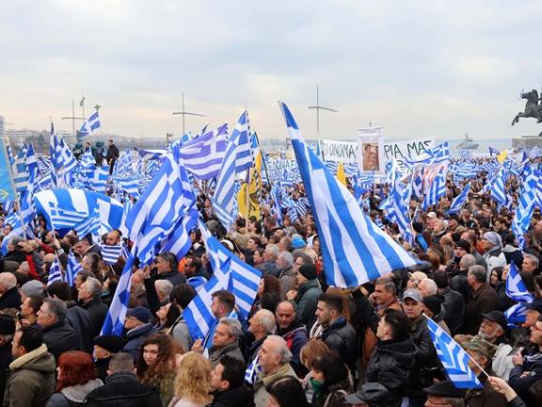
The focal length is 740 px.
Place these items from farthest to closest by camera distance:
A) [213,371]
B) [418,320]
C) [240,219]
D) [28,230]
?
[240,219] → [28,230] → [418,320] → [213,371]

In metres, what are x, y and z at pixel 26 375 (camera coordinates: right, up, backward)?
(-1.85, -1.30, -5.62)

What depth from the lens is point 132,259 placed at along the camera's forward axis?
6887 mm

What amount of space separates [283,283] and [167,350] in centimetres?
367

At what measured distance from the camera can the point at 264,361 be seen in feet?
18.1

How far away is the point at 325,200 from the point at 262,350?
1.27m

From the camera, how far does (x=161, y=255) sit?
9.46 metres

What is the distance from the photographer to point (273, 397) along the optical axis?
4817 millimetres

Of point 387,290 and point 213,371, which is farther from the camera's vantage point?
point 387,290

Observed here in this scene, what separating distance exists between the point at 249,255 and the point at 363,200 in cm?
928

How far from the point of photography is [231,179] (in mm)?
11468

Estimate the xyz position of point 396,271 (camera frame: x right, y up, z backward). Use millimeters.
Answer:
(1622, -880, -9492)

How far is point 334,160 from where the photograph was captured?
24.3 metres

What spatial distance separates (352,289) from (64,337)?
2.81 m

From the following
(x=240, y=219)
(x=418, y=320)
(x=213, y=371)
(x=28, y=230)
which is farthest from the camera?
(x=240, y=219)

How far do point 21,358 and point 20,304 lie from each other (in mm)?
2818

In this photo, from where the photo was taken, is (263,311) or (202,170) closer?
(263,311)

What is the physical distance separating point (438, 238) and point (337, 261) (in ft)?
28.8

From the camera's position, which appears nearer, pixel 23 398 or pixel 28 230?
pixel 23 398

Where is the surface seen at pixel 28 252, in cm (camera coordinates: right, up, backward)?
(-363, -74, -1113)

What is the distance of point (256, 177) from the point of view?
15291mm

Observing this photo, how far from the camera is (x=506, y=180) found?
2788 centimetres

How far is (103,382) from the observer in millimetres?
5821
